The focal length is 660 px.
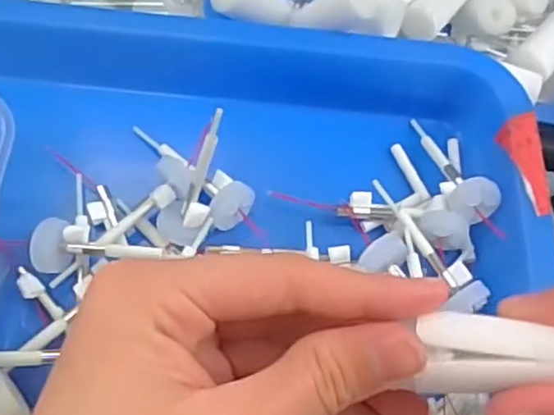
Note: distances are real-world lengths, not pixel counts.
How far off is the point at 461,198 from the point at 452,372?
0.379 feet

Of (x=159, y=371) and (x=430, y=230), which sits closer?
(x=159, y=371)

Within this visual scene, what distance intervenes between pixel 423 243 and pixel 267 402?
133 millimetres

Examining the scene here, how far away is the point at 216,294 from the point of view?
0.160m

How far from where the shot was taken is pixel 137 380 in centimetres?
14.7

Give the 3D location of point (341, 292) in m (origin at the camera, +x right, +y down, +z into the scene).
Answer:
(0.016, 0.021, 0.164)

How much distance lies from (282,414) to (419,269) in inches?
4.92

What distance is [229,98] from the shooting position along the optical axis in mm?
319

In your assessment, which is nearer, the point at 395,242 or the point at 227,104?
the point at 395,242

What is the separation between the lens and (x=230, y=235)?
0.906 feet

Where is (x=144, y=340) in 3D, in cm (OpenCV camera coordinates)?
(-3.0, 3.0, 15.2)

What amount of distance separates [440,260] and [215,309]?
0.135 meters

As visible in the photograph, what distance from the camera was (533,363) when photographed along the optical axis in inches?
6.37

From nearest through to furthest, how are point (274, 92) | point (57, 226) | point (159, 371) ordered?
point (159, 371), point (57, 226), point (274, 92)

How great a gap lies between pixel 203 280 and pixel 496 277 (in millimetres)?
154

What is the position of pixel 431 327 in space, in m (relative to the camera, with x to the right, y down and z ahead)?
(0.039, 0.031, 0.169)

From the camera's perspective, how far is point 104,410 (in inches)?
5.67

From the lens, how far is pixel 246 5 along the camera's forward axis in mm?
301

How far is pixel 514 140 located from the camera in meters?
0.275

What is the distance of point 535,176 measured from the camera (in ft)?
0.874

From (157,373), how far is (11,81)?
0.692ft

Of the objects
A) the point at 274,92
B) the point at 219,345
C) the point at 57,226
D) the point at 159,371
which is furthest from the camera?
the point at 274,92

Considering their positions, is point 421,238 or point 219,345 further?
point 421,238
